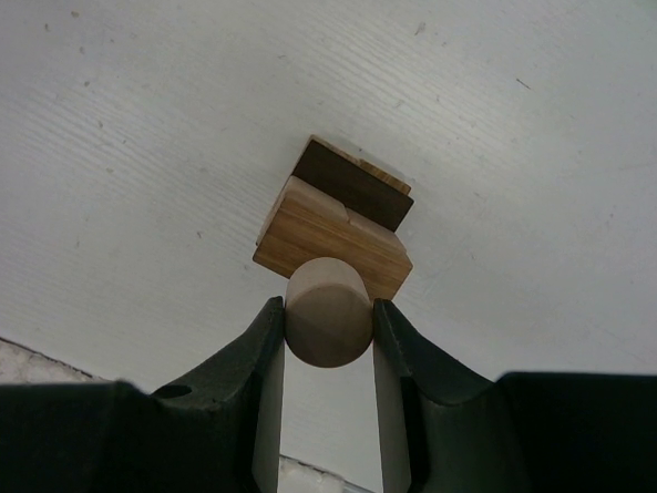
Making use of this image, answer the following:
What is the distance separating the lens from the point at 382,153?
23.6 cm

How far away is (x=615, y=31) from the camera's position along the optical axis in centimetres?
22.1

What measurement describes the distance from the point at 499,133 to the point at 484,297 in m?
0.10

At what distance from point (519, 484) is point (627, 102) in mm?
265

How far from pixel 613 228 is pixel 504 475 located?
265mm

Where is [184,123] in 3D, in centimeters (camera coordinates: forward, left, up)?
(22.7, 7.5, 6.4)

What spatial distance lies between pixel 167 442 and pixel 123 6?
0.23 meters

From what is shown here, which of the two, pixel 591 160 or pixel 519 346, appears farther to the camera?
pixel 519 346

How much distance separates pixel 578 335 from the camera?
0.890ft

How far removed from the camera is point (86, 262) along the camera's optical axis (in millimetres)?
247

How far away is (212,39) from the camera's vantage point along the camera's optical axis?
8.51 inches

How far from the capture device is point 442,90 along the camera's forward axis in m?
0.23

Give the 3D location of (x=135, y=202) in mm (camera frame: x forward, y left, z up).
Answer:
(238, 105, 24)

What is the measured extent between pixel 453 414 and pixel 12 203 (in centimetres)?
26.9

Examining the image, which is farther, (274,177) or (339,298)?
(274,177)

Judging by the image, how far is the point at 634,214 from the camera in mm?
250

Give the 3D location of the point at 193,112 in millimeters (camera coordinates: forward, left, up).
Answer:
(226, 70, 69)

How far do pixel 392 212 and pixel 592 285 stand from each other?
0.14 meters

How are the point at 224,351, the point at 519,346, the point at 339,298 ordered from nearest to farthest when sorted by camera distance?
the point at 224,351 < the point at 339,298 < the point at 519,346

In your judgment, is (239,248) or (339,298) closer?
(339,298)

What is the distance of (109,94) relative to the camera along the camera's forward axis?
0.727 feet

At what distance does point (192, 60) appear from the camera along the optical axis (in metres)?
0.22

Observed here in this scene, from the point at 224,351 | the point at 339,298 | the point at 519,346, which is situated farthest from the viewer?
the point at 519,346
